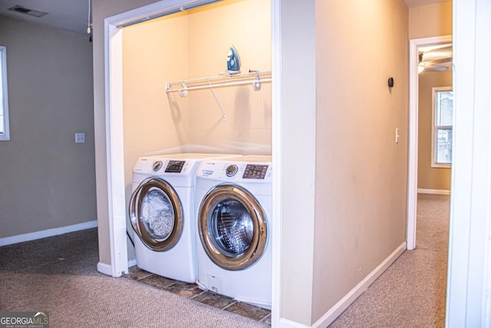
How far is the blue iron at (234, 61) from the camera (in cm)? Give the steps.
Edge pixels: (233, 45), (233, 74)
Actual size across the line of sight ≈ 23.2 cm
Size in the image = 74 − 45 = 29 px
Focal length ≈ 380 px
Distance = focal length × actual size ÷ size in the image = 380 × 23.2 ÷ 29 = 304.0 cm
